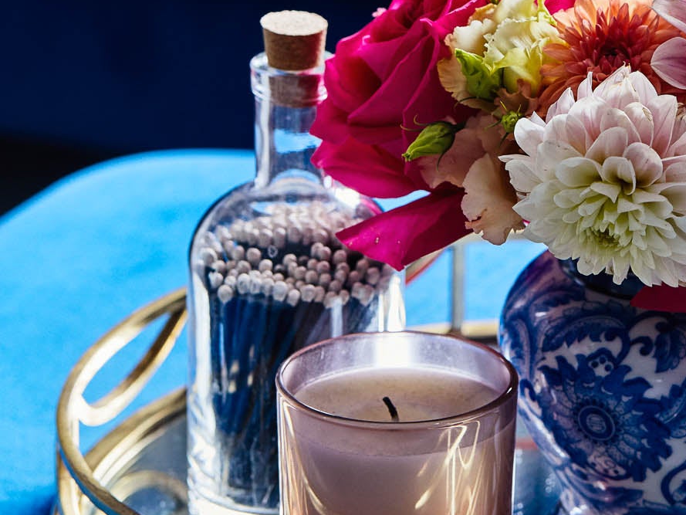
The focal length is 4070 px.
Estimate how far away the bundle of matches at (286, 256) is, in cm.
147.1
